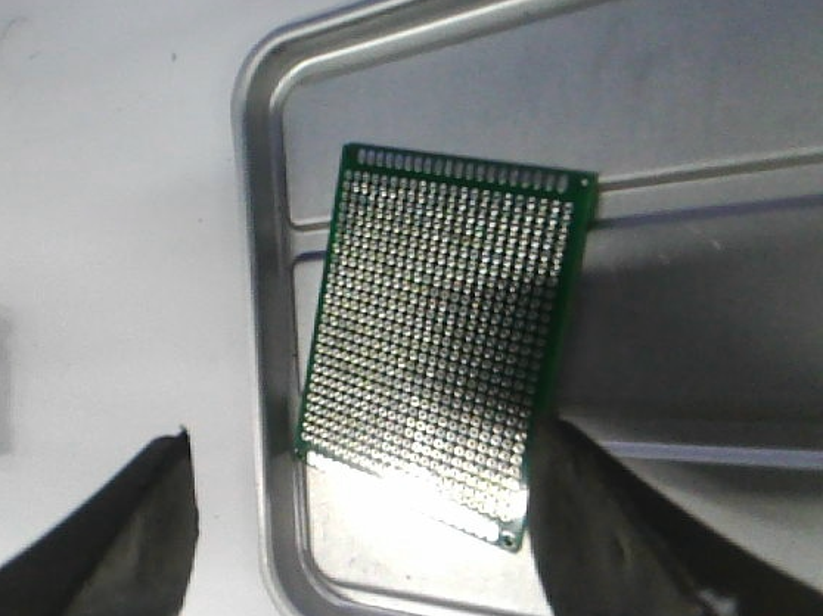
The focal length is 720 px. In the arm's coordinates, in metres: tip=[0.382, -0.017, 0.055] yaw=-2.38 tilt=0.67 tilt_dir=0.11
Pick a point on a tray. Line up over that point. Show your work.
Tray: pixel (661, 71)
Where the gripper would land: (483, 433)
Offset right in the image ≈ 0.038 m
Offset up in the image ≈ 0.072 m
Image right, in the arm's axes = (cos(yaw), sin(yaw)) = (cos(-2.38), sin(-2.38)) = (-0.724, -0.690)
Image up, in the arm's axes = (-sin(yaw), cos(yaw)) = (0.690, -0.724)
Move = offset right * image right + offset up * image up = 0.038 * (-0.724, -0.690) + 0.072 * (0.690, -0.724) = (0.022, -0.078) m
Goal = tip + move = (0.382, -0.017) + (0.022, -0.078) = (0.404, -0.095) m
Length of the move = sqrt(0.022^2 + (-0.078)^2) = 0.081 m
Already lined up (within 0.02 m)? 0.081 >= 0.02, so no
